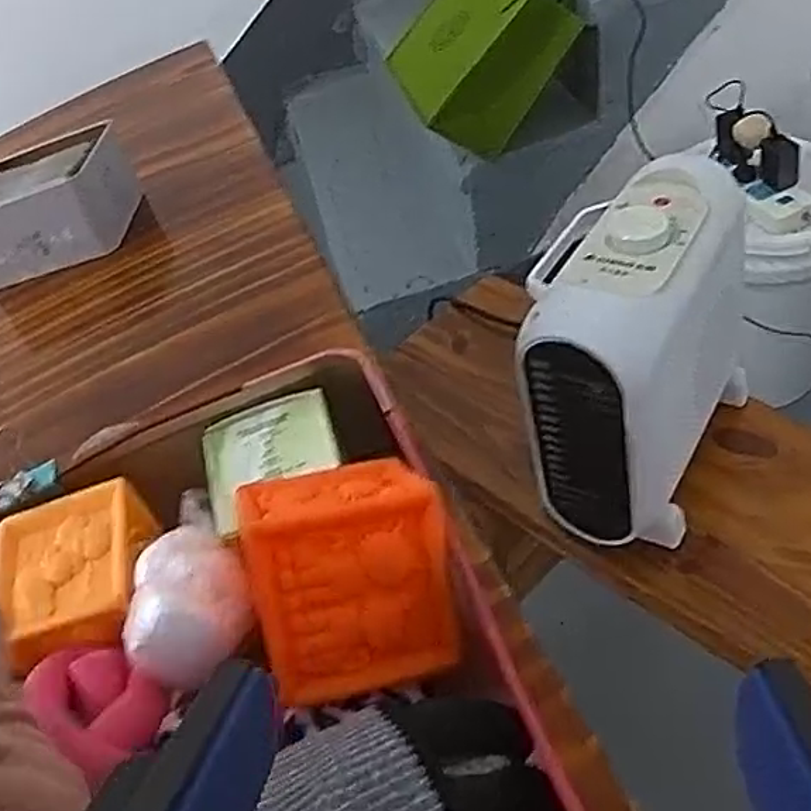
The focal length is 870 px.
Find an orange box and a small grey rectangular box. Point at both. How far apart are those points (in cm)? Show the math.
Orange box: pixel (344, 555), depth ≈ 22.2 cm
Small grey rectangular box: pixel (45, 210), depth ≈ 46.0 cm
Difference across the image ≈ 29.3 cm
Depth difference = 46.0 − 22.2 = 23.8 cm
Straight-line distance = √(difference across the image² + depth difference²) = √(29.3² + 23.8²) = 37.7 cm
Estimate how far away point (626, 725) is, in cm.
98.5
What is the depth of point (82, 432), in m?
0.385
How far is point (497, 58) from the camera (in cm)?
107.8
